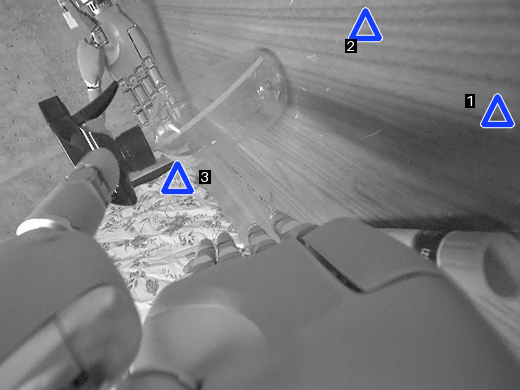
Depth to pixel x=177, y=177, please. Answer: Its depth is about 0.919 metres.
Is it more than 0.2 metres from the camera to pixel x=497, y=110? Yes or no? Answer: no
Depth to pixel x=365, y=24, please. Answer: Close to 0.138 metres.
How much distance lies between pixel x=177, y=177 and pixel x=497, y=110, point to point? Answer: Just about 0.910 metres.
